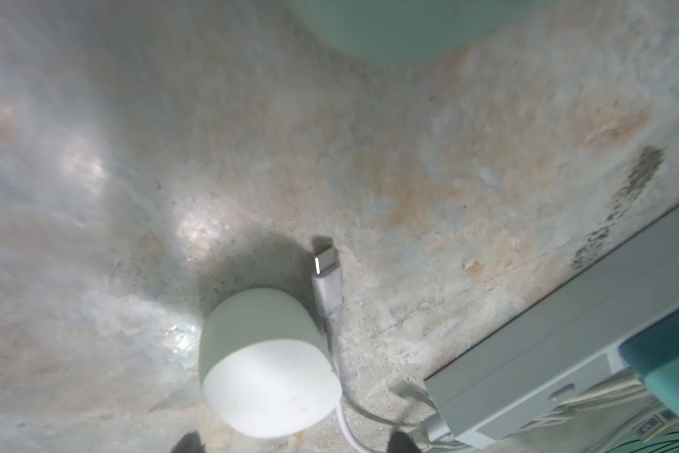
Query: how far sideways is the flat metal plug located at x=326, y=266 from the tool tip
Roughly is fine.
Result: 0.01 m to the right or so.
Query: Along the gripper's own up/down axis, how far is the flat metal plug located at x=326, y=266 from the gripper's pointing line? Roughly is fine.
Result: It's 0.04 m up.
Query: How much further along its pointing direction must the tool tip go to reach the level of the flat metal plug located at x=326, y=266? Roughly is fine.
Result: It's 0.03 m.
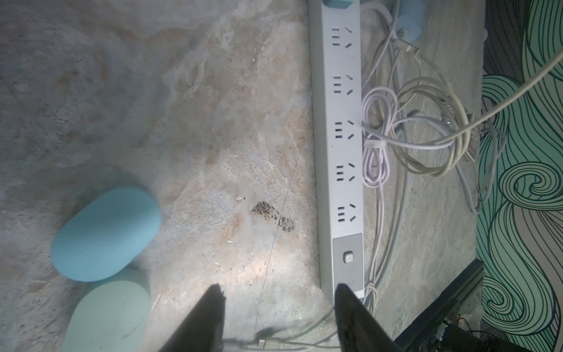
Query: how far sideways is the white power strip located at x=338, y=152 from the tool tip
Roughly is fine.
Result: 0.06 m to the right or so.
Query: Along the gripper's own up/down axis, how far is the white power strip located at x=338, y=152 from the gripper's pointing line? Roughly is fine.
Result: It's 0.02 m up.
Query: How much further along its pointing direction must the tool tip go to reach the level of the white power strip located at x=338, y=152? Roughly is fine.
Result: It's 0.13 m.
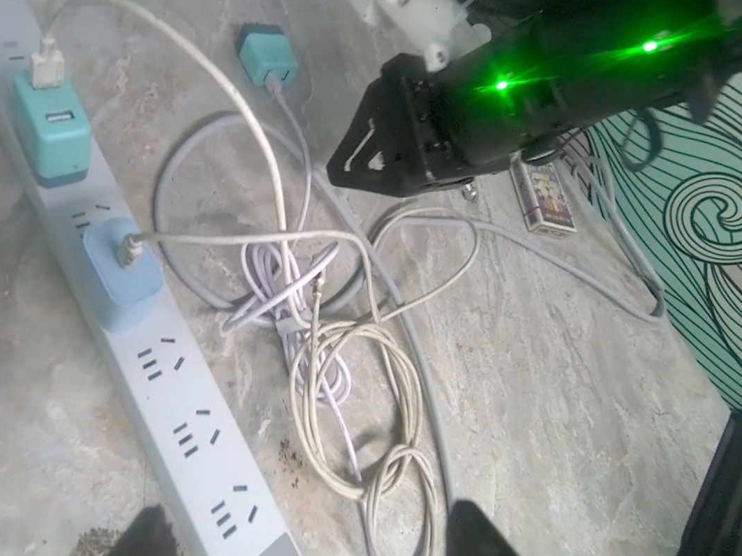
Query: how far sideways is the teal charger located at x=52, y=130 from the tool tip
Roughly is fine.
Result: 0.12 m to the left or so.
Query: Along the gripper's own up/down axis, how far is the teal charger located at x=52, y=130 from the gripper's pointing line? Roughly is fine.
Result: It's 0.03 m up.
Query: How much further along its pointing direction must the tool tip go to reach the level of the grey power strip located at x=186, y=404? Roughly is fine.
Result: It's 0.13 m.
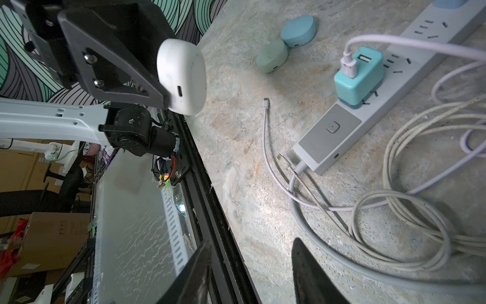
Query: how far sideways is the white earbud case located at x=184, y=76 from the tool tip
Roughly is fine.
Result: 0.05 m to the left or so.
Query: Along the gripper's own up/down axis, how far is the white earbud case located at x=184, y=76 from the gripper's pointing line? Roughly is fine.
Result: It's 0.08 m up.
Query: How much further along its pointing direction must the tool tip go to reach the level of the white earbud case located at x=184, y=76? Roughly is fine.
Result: It's 0.08 m.
